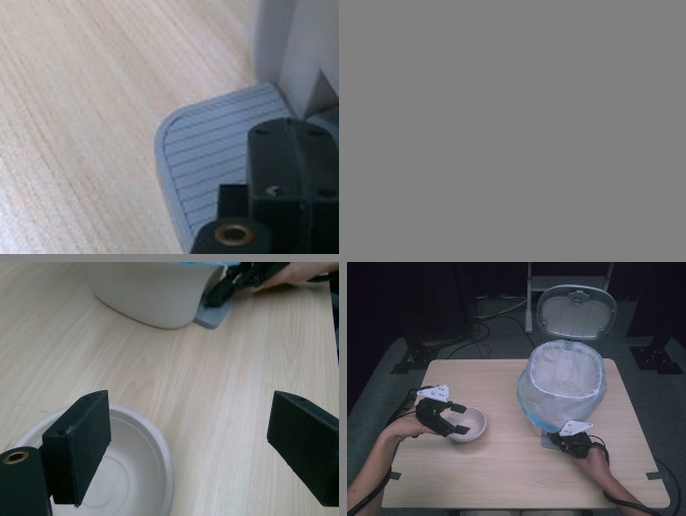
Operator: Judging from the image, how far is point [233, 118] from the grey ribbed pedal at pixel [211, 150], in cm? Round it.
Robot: 1 centimetre.
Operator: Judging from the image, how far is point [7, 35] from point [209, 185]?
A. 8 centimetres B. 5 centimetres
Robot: A.
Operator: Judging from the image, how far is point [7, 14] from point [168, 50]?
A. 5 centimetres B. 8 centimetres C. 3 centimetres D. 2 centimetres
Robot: A.
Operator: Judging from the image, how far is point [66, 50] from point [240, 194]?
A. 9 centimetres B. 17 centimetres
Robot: A.
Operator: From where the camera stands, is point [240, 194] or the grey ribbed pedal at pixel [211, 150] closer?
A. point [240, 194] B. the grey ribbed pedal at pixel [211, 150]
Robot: A.
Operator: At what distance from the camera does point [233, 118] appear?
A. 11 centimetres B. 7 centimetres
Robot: A.
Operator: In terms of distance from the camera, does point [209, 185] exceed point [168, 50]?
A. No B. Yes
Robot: A.
